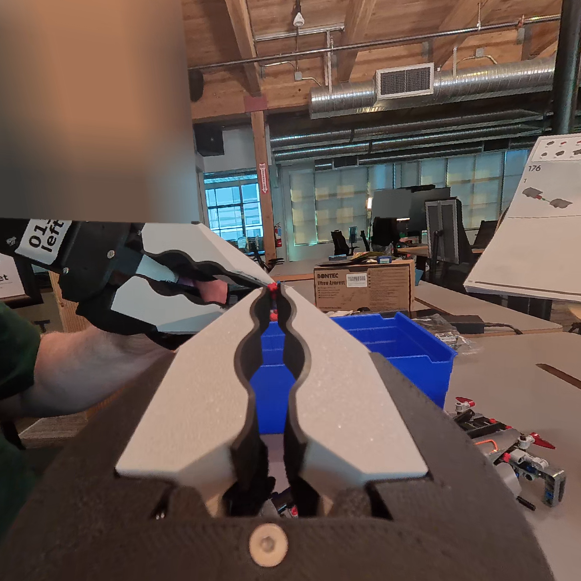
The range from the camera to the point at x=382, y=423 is 0.07 meters.
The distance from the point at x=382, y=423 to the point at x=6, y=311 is 0.42 meters.
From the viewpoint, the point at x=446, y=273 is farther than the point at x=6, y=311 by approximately 2.54 meters.
